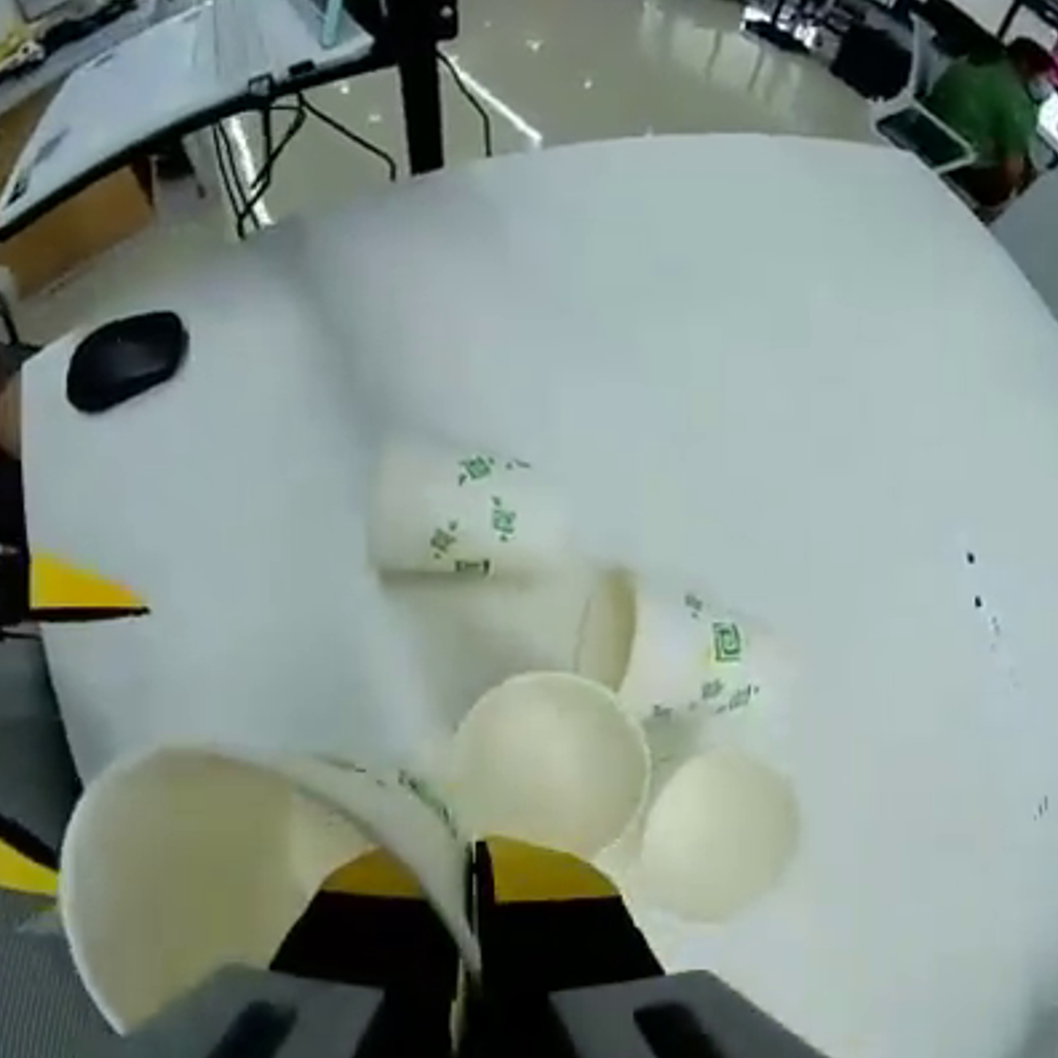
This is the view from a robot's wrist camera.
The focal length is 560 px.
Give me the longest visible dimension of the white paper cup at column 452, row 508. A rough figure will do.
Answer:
about 8 cm
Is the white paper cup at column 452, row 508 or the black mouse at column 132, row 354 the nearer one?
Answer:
the white paper cup
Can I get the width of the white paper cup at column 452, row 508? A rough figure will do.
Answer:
about 5 cm
